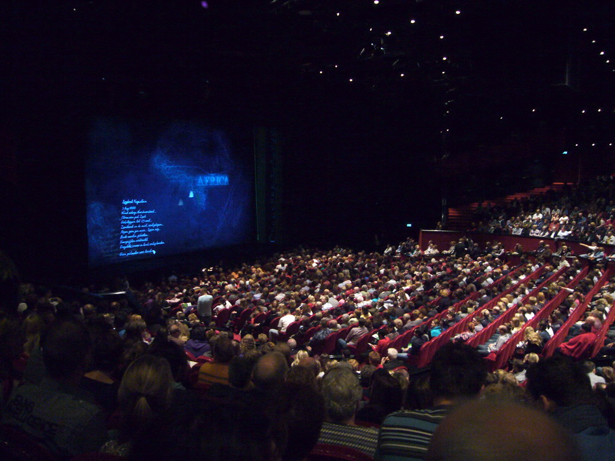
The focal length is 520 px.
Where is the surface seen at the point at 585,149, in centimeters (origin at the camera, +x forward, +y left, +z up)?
(2536, -1348, 394)

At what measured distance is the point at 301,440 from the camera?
1.86 metres

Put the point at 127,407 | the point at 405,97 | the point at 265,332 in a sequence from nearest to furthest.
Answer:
the point at 127,407
the point at 265,332
the point at 405,97

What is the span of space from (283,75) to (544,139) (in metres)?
14.7

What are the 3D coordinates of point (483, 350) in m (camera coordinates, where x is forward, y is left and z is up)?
(7.14, -2.40, -1.64)

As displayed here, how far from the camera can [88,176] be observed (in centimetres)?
1289

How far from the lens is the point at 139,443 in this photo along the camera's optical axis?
1460 mm

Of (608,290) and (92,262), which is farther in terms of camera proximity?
(92,262)

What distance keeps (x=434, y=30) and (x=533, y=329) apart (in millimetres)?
8353

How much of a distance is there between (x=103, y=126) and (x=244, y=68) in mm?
3987

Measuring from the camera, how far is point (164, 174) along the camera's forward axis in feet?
49.2

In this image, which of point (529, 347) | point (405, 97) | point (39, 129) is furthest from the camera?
point (405, 97)

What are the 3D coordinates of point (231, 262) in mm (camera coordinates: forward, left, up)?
(17047, 2474, -1046)

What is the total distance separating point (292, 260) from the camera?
52.7 ft

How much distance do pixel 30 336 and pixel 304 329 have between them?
4880 mm

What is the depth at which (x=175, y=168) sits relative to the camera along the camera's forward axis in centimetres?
1533

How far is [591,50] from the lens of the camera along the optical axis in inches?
607

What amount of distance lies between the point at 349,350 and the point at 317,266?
7081 millimetres

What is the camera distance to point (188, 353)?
5.75 metres

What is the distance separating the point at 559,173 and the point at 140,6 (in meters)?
21.5

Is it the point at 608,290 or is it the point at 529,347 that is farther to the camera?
the point at 608,290

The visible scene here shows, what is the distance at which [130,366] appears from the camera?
7.20 ft

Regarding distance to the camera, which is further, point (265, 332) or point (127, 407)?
point (265, 332)
